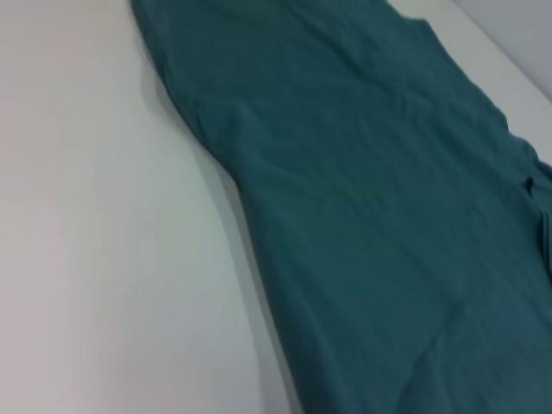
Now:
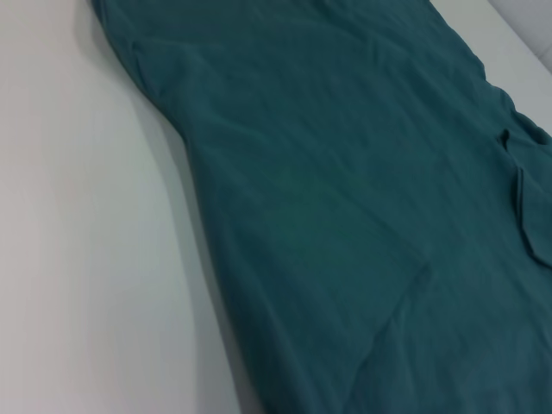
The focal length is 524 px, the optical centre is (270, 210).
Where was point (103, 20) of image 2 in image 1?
[167, 81]
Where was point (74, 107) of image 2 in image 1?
[147, 155]
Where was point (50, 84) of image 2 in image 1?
[127, 136]
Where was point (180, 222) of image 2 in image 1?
[237, 255]
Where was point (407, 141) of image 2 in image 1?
[436, 187]
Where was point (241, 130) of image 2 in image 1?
[286, 176]
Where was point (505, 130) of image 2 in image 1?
[529, 178]
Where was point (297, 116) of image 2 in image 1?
[334, 163]
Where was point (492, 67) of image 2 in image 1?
[514, 119]
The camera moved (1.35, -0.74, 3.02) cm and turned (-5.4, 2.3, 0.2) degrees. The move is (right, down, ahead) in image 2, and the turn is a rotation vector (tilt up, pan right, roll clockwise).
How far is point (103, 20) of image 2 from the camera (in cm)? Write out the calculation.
Match in image 1: (167, 81)
Lens distortion: small
Without the rotation = (167, 81) rotated by (5.4, -2.3, -0.2) degrees = (141, 26)
Shift in x = 141 - 103 = 38 px
Pixels from centre = 141 - 270 = -129 px
Depth = (focal length × move right - pixels from centre × move ahead) / shift = (524 × 1.35 - (-129) × 3.02) / 38 = (707.4 - (-389.58)) / 38 = 1096.98 / 38 = 28.9 cm
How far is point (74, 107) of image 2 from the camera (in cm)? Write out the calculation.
Match in image 1: (147, 155)
Lens distortion: small
Without the rotation = (147, 155) rotated by (5.4, -2.3, -0.2) degrees = (122, 104)
Shift in x = 122 - 74 = 48 px
Pixels from centre = 122 - 270 = -148 px
Depth = (focal length × move right - pixels from centre × move ahead) / shift = (524 × 1.35 - (-148) × 3.02) / 48 = (707.4 - (-446.96)) / 48 = 1154.36 / 48 = 24.0 cm
